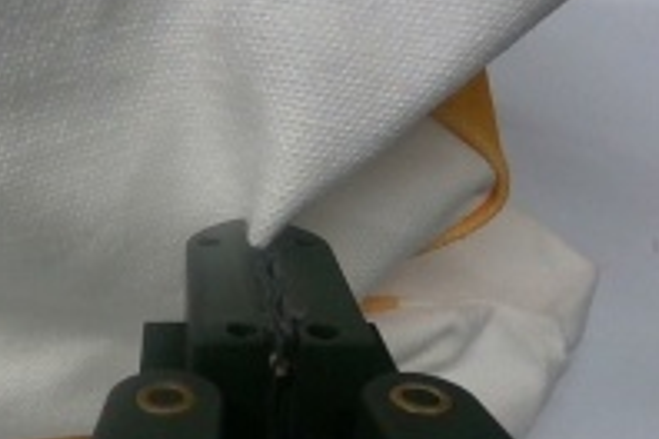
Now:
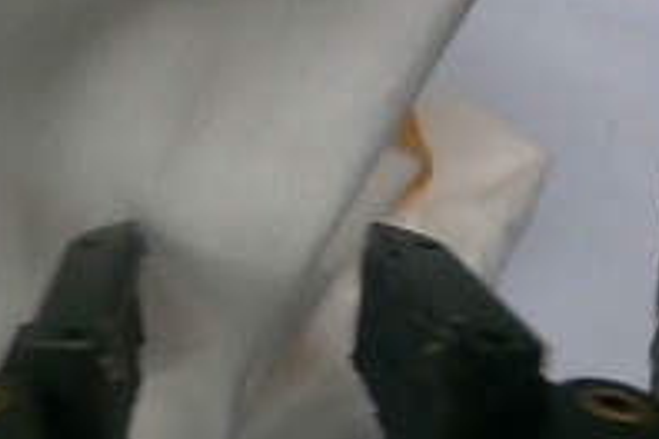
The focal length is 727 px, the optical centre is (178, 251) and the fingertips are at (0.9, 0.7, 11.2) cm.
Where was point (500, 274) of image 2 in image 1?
[545, 404]
